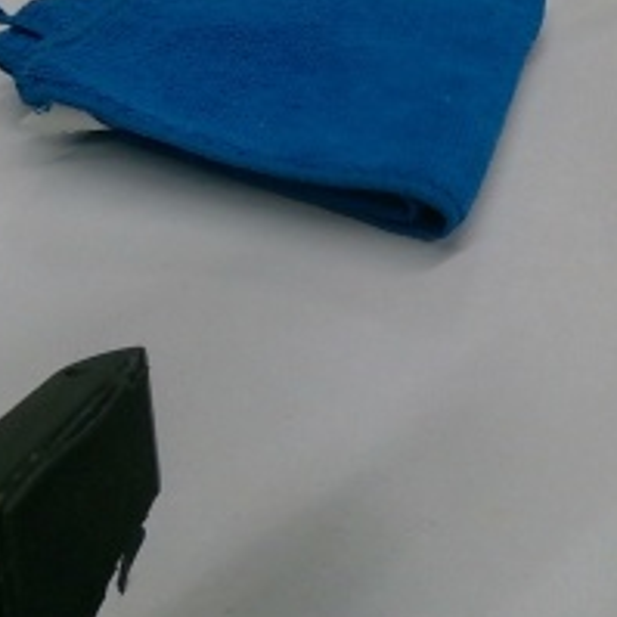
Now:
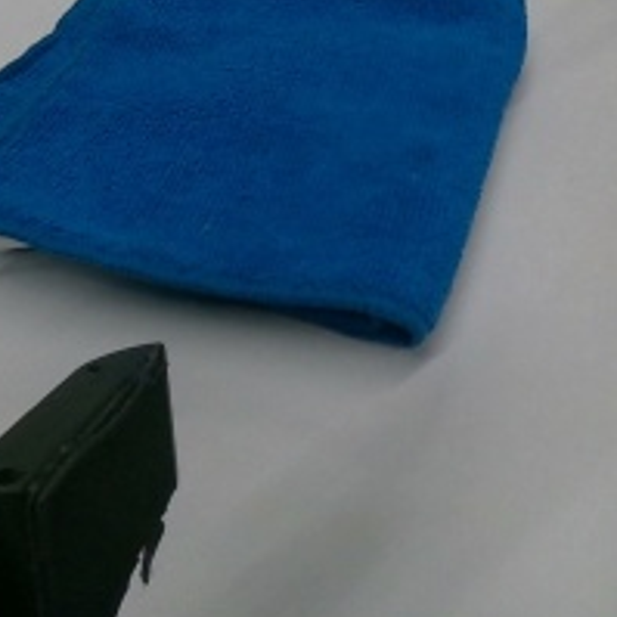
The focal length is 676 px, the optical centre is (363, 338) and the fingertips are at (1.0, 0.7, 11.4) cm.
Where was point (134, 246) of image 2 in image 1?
[198, 130]
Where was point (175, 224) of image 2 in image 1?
[233, 120]
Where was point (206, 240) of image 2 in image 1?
[261, 133]
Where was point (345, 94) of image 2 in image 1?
[385, 33]
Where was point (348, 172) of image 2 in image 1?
[388, 92]
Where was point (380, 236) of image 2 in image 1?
[418, 138]
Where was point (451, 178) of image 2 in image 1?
[480, 102]
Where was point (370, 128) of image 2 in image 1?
[408, 60]
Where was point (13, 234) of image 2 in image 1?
[90, 108]
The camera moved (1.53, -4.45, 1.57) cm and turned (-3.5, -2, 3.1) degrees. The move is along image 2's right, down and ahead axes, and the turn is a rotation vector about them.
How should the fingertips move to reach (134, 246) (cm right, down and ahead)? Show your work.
Same point in image 1: (198, 130)
Lens distortion: small
With the camera's turn undone = (198, 130) rotated by (3.5, 2, -3.1) degrees = (207, 95)
Shift in y = 95 − 246 = -151 px
Pixels from centre = 95 − 338 = -243 px
Depth = (focal length × move down − pixels from centre × move ahead) ÷ shift = (676 × (-4.45) − (-243) × 1.57) ÷ (-151) = (-3008.2 − (-381.51)) ÷ (-151) = -2626.69 ÷ (-151) = 17.4 cm
Right of the camera = (x − centre x) × depth ÷ focal length = (134 − 363) × 17.4 ÷ 676 = -5.9 cm
Down from the camera = (y − centre y) × depth ÷ focal length = (246 − 338) × 17.4 ÷ 676 = -2.4 cm
Offset = (right, down, depth) − fingertips = (-5.9, -2.4, 17.4) − (1.0, 0.7, 11.4) = (-6.9, -3.1, 6.0) cm
If I closed now, would that point be between the fingertips? no
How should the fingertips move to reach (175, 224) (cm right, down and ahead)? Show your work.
Same point in image 1: (233, 120)
Lens distortion: small
With the camera's turn undone = (233, 120) rotated by (3.5, 2, -3.1) degrees = (242, 82)
Shift in y = 82 − 224 = -142 px
Pixels from centre = 82 − 338 = -256 px
Depth = (focal length × move down − pixels from centre × move ahead) ÷ shift = (676 × (-4.45) − (-256) × 1.57) ÷ (-142) = (-3008.2 − (-401.92)) ÷ (-142) = -2606.28 ÷ (-142) = 18.4 cm
Right of the camera = (x − centre x) × depth ÷ focal length = (175 − 363) × 18.4 ÷ 676 = -5.1 cm
Down from the camera = (y − centre y) × depth ÷ focal length = (224 − 338) × 18.4 ÷ 676 = -3.1 cm
Offset = (right, down, depth) − fingertips = (-5.1, -3.1, 18.4) − (1.0, 0.7, 11.4) = (-6.1, -3.8, 7.0) cm
If I closed now, would that point be between the fingertips? no
